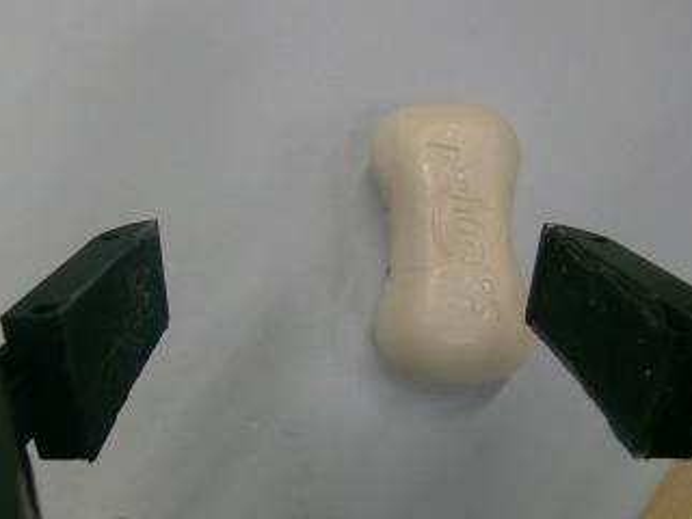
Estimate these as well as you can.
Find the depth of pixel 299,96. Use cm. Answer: 18.6 centimeters
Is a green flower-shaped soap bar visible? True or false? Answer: false
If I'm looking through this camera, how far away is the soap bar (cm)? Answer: 14.6 centimeters
